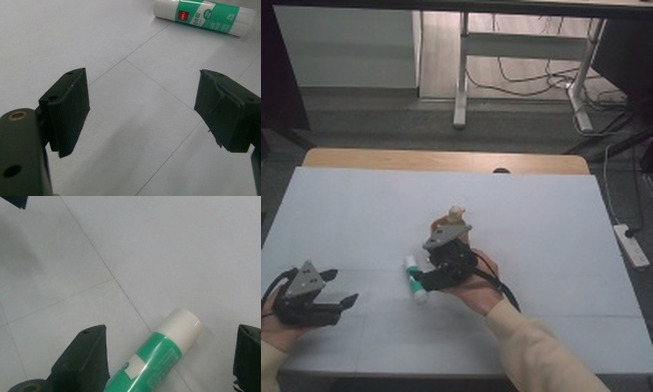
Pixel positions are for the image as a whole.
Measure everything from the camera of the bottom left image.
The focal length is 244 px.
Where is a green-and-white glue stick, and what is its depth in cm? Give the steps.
Position in the image: (147, 372)
Edges: (126, 362), (156, 386)
Apparent size = sqrt((156 - 126)^2 + (386 - 362)^2) = 38 px
Actual size ≈ 2.3 cm
Depth = focal length * actual size / apparent size = 244 * 2.3 / 38 = 14.8 cm
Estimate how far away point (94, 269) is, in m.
0.21
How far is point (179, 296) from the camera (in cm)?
20.1
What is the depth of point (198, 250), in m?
0.23
